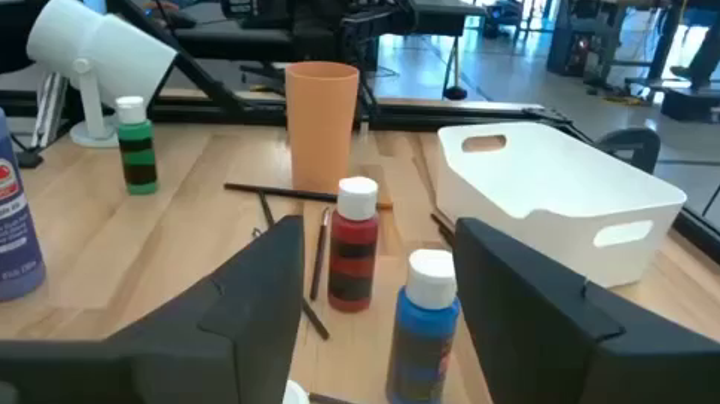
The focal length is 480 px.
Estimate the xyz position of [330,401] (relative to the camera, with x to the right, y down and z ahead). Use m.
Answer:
(-0.018, 0.118, 0.289)

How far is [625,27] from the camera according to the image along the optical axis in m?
4.511

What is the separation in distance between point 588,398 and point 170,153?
0.607 m

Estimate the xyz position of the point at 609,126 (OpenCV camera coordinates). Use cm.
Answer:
(182.5, -55.5, 358.2)

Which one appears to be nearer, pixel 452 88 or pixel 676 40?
pixel 452 88

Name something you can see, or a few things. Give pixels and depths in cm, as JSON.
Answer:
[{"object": "red bottle", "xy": [356, 244], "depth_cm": 33.3}, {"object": "blue bottle", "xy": [423, 333], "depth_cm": 25.2}]

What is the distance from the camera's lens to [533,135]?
0.538 meters

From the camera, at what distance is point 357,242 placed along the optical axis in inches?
13.09

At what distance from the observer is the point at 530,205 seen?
0.538m

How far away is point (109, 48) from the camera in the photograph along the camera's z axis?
554 mm

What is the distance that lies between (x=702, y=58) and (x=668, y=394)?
4.850 m

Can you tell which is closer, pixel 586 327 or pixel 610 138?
pixel 586 327

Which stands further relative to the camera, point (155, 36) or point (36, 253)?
point (155, 36)

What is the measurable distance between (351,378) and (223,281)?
254 mm

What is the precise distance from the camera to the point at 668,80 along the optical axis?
4126 millimetres

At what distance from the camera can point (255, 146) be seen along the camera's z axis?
64.2cm

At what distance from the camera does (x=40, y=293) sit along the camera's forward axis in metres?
0.353

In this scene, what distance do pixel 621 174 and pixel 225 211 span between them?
376 mm
